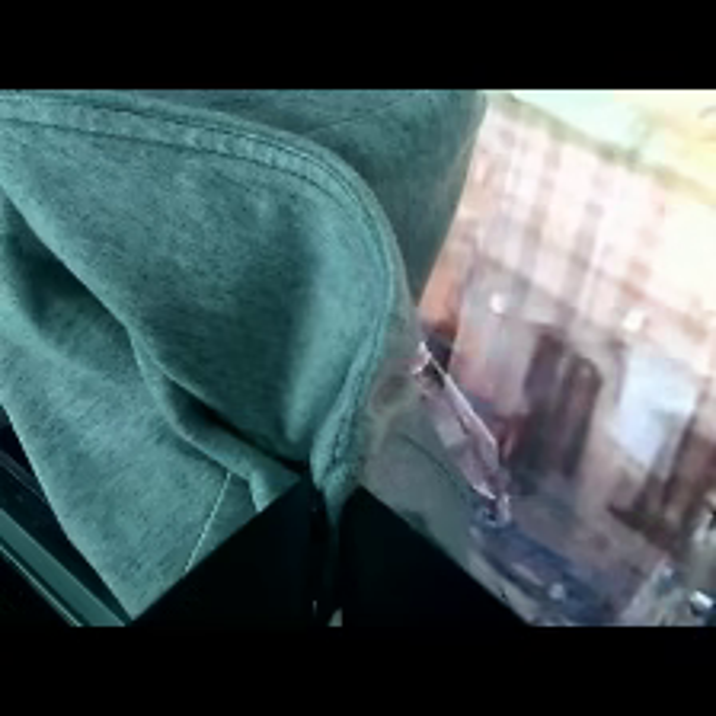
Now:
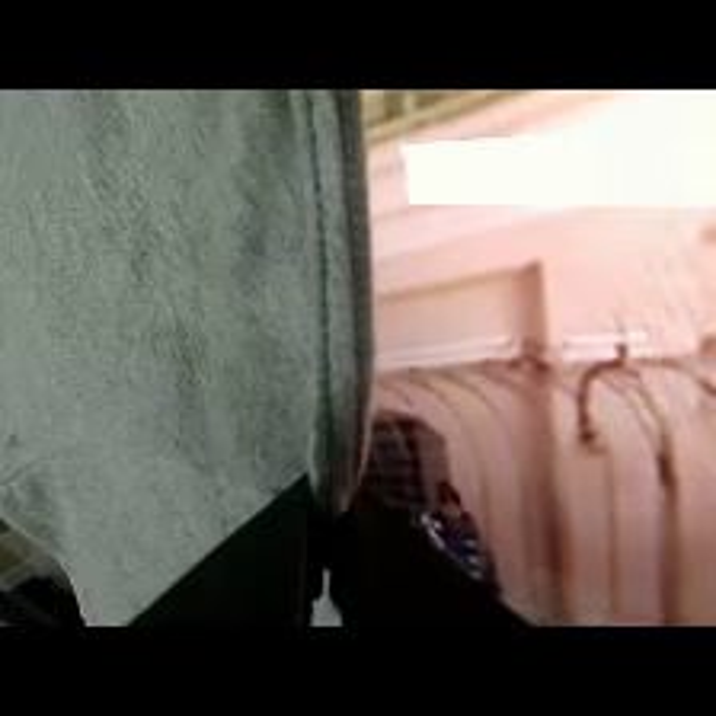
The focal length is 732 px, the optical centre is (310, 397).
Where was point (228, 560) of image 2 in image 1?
on the gripper
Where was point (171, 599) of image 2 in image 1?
on the gripper
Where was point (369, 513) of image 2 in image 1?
on the gripper
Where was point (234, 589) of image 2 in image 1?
on the gripper
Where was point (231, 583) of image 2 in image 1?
on the gripper
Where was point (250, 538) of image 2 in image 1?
on the gripper
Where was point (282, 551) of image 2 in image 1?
on the gripper
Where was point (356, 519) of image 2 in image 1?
on the gripper
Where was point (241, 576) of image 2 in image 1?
on the gripper
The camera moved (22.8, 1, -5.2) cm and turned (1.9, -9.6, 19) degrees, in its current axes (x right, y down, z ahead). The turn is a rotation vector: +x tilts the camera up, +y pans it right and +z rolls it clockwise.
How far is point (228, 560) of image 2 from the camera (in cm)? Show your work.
Match in image 1: it moves with the camera, so can't triangulate
Depth ≈ 12.0 cm
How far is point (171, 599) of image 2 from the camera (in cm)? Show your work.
Match in image 1: it moves with the camera, so can't triangulate
Depth ≈ 10.7 cm
